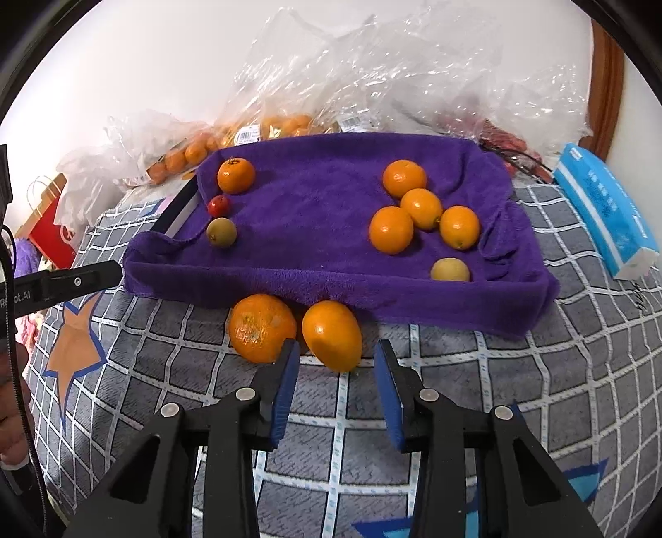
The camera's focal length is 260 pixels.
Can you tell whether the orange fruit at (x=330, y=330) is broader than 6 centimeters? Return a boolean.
False
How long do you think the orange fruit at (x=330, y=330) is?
My estimate is 4.1 centimeters.
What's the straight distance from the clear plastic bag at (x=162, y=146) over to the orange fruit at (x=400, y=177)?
35.5 centimeters or so.
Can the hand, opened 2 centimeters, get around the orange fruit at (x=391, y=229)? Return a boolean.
False
